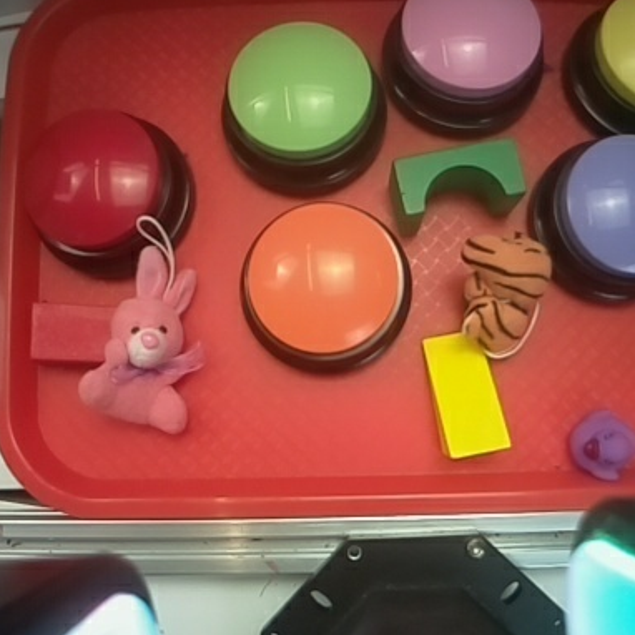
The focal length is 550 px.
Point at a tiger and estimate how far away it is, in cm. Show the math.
Location: (506, 288)
Edge pixels: (506, 236), (506, 356)
Apparent size = 356 - 236 = 120 px
Real size ≈ 5.9 cm
Distance from the camera = focal length * real size / apparent size = 550 * 5.9 / 120 = 27.0 cm
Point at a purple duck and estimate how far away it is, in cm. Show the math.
Location: (605, 443)
Edge pixels: (578, 423), (626, 467)
Apparent size = sqrt((626 - 578)^2 + (467 - 423)^2) = 65 px
Real size ≈ 3.3 cm
Distance from the camera = focal length * real size / apparent size = 550 * 3.3 / 65 = 27.9 cm
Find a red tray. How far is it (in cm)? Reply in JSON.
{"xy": [50, 467], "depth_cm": 28.2}
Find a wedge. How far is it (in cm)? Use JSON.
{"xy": [464, 396], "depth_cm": 27.8}
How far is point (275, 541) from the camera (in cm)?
28.3
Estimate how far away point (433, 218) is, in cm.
29.3
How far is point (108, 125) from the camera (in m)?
0.261
